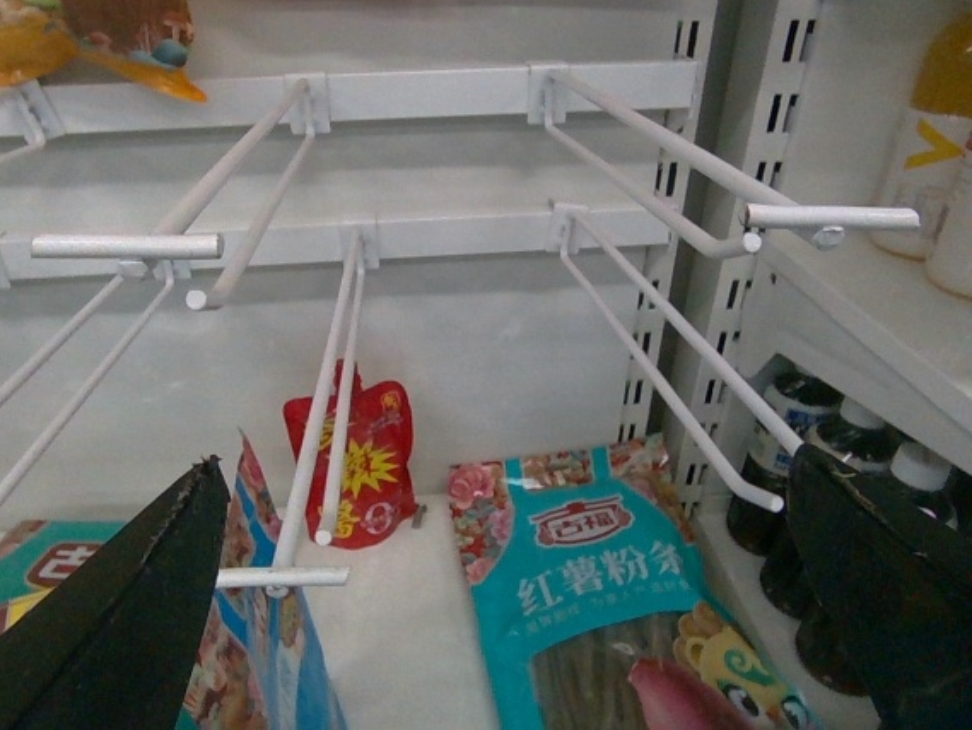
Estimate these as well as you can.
how do i move the hand so it points straight at the teal noodle packet at column 597, row 594, left/right and up/down
Roughly is fine. Reply in plain English.
Answer: Needs 0.10 metres to the right and 0.33 metres down to point at the teal noodle packet at column 597, row 594.
For this image, determine the depth of the teal noodle packet at column 597, row 594. Roughly is fine. Reply in plain English.
Answer: 0.48 metres or so.
